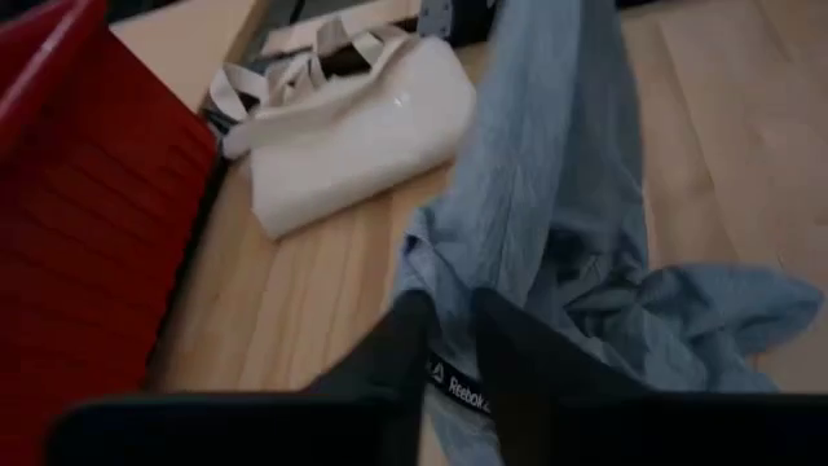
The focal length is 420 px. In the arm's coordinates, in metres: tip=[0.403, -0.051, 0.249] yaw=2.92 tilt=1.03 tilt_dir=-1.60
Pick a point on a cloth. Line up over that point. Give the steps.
Cloth: pixel (531, 232)
Spot straight below the gripper: (457, 312)
Gap right in the picture ≈ 0.023 m
Gap up in the picture ≈ 0.033 m
Picture right, in the arm's axes = (cos(yaw), sin(yaw)) = (cos(2.92), sin(2.92)) = (-0.976, 0.220)
Picture up, in the arm's axes = (-sin(yaw), cos(yaw)) = (-0.220, -0.976)
Move = gap right * picture right + gap up * picture up = 0.023 * (-0.976, 0.220) + 0.033 * (-0.220, -0.976) = (-0.030, -0.027) m
Target = tip + move = (0.403, -0.051) + (-0.030, -0.027) = (0.373, -0.078) m
Length of the move = sqrt((-0.030)^2 + (-0.027)^2) = 0.040 m
Lined up to begin with (within 0.02 m)? 0.040 >= 0.02, so no
